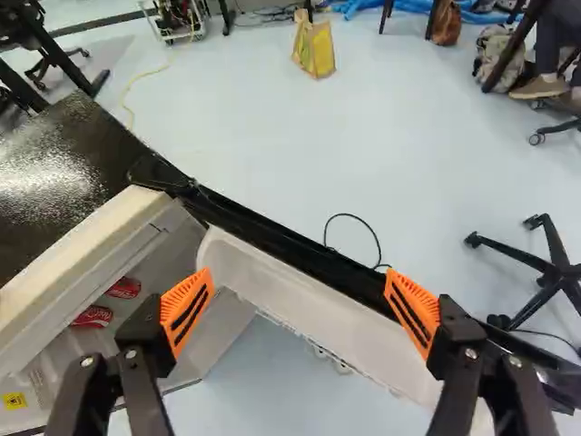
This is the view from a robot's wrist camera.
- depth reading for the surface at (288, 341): 0.9m
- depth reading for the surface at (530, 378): 0.1m
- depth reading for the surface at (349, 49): 2.0m
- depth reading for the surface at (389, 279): 0.2m
